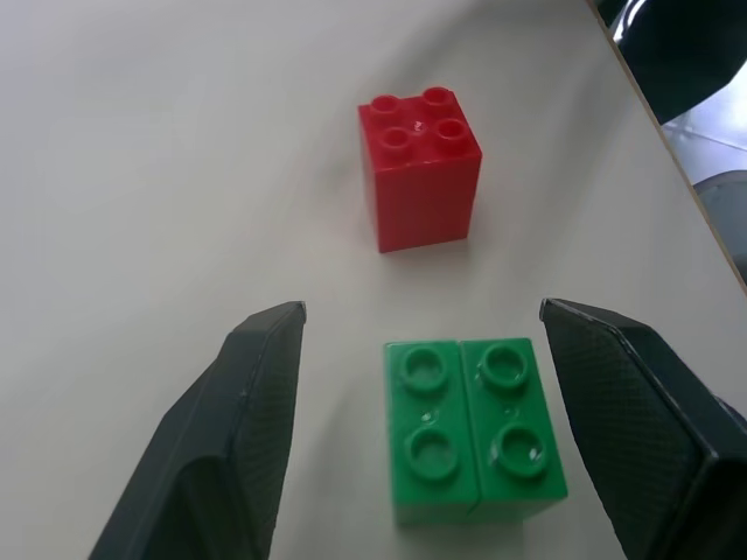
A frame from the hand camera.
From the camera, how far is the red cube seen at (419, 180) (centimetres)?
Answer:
approx. 13.2 centimetres
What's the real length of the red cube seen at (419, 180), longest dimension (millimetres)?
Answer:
approx. 46 millimetres
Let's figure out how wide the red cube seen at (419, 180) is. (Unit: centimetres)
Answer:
approx. 3.2 centimetres
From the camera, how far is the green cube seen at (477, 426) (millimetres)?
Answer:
approx. 90 millimetres
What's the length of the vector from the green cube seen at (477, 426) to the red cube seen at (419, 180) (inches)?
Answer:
approx. 2.8 inches
